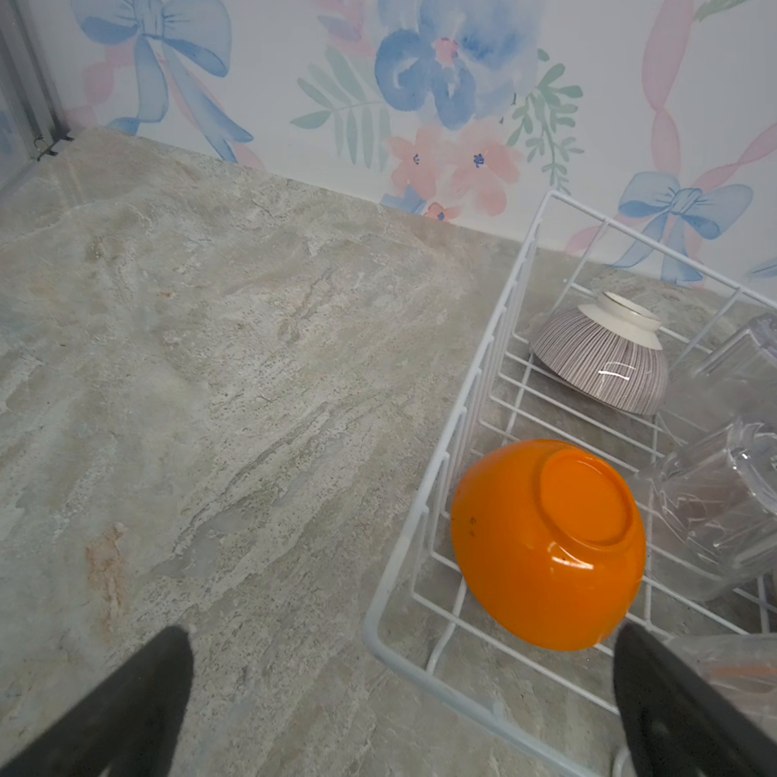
[request] Before approaching the dish rack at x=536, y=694, how far must I move horizontally and vertically to be lined up in meters? Just the number. Positive means right and down.
[reply] 0.078, 0.164
[request] Quick one: fingertip distance to the orange bowl at x=549, y=535 in meters? Just the number.
[reply] 0.148
[request] Give me the range from the camera to the dish rack. Give it in meters. Just the number.
[reply] 0.248
[request] The striped bowl at x=596, y=344 — how far ahead of the fingertips along the approach axis in meters? Just the number.
[reply] 0.252
[request] Need the left-right offset of the striped bowl at x=596, y=344 wrt the fingertips. Give it in meters. Just the number. Positive means right.
[reply] 0.152
